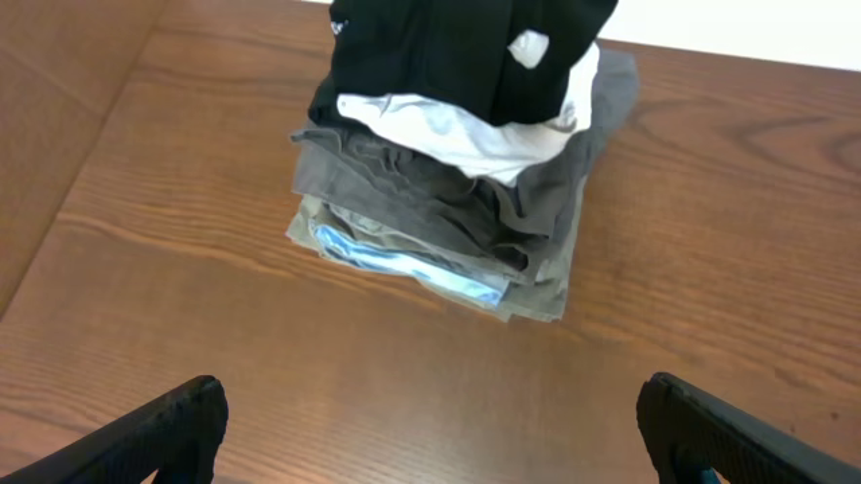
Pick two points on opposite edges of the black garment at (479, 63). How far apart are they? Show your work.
True size: about 19.8 cm
Edges: (332, 63), (575, 63)
Size in the image = 575 - 332 = 243 px
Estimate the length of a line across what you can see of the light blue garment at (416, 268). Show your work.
True size: about 17.7 cm
Edges: (316, 239), (502, 294)
Size in the image = sqrt((502 - 316)^2 + (294 - 239)^2) = 194 px
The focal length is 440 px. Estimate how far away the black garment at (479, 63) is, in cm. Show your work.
Distance = focal length * true size / size in the image = 440 * 19.8 / 243 = 35.9 cm
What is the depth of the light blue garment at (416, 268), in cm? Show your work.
Distance = focal length * true size / size in the image = 440 * 17.7 / 194 = 40.1 cm
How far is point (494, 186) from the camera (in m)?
0.368
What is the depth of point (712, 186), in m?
0.447
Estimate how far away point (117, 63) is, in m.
0.537
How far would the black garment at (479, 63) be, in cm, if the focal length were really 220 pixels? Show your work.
Distance = focal length * true size / size in the image = 220 * 19.8 / 243 = 17.9 cm
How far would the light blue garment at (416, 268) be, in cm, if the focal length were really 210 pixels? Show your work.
Distance = focal length * true size / size in the image = 210 * 17.7 / 194 = 19.2 cm
